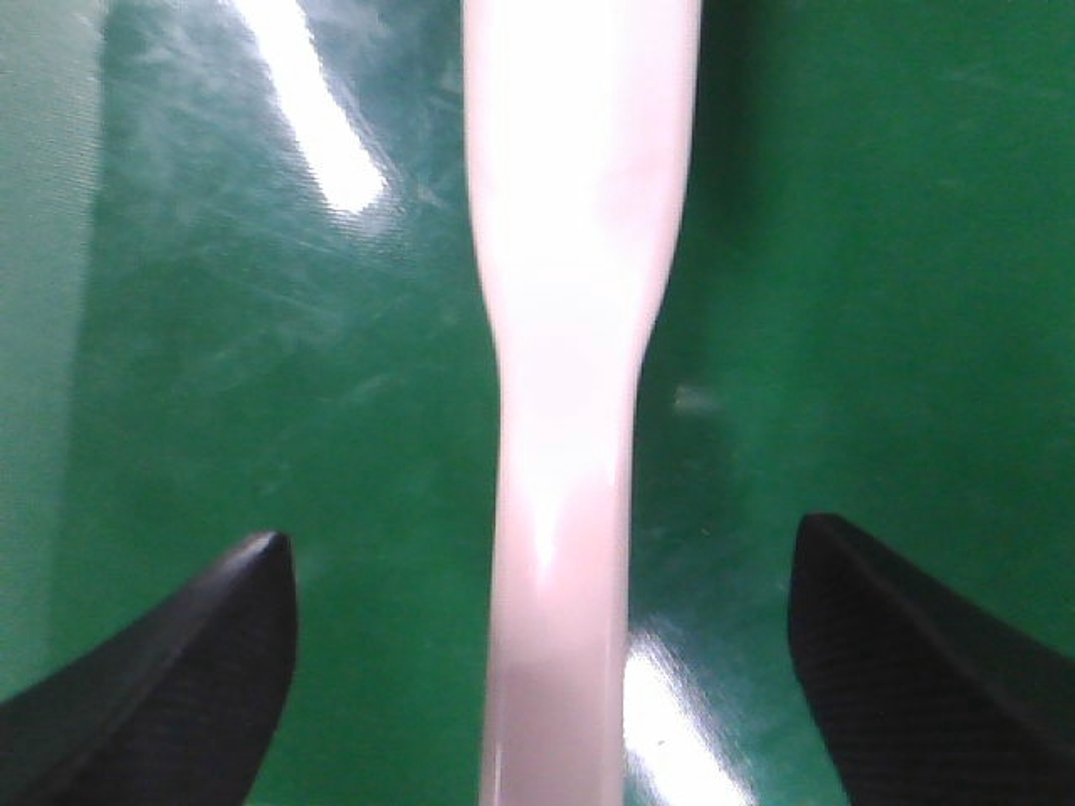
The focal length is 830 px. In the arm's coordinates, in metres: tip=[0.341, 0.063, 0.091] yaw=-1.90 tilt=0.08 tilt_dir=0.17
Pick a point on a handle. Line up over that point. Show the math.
Handle: at (561, 420)
Going straight down, the gripper lands at: (544, 523)
Error right in the image ≈ 0.002 m
Error up in the image ≈ 0.016 m
Image right, in the arm's axes = (cos(yaw), sin(yaw)) = (cos(-1.90), sin(-1.90)) = (-0.323, -0.946)
Image up, in the arm's axes = (-sin(yaw), cos(yaw)) = (0.946, -0.323)
Move = error right * image right + error up * image up = 0.002 * (-0.323, -0.946) + 0.016 * (0.946, -0.323) = (0.014, -0.007) m
Goal = tip + move = (0.341, 0.063) + (0.014, -0.007) = (0.355, 0.056) m
Distance to move = sqrt(0.014^2 + (-0.007)^2) = 0.016 m
Lined up already (within 0.02 m)? 0.016 < 0.02, so yes
